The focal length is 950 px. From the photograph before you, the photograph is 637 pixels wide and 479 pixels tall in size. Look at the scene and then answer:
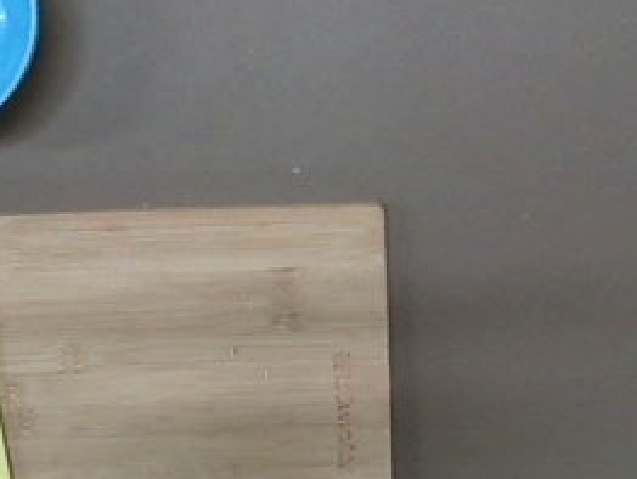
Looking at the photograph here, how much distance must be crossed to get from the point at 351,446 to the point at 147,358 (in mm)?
126

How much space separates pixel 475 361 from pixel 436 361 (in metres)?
0.02

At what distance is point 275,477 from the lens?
55.1 centimetres

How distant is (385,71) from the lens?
1.754ft

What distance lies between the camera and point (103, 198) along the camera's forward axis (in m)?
0.54

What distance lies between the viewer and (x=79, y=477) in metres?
0.55

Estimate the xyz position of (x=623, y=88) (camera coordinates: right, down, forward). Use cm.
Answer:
(17.5, -8.7, 53.8)

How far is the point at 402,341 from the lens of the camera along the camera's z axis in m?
0.55

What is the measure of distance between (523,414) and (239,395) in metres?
0.17

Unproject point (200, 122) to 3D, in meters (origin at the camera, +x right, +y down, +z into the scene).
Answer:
(-0.068, -0.067, 0.537)

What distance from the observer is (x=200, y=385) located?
1.781ft

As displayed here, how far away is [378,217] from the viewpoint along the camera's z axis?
532mm

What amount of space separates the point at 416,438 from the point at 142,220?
8.03 inches

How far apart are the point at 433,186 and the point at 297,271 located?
92mm

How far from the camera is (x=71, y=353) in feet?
1.77

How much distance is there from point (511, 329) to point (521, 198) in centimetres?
7.6

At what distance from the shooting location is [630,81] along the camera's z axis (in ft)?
1.76

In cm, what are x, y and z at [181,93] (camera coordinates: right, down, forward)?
(-7.9, -8.4, 53.4)
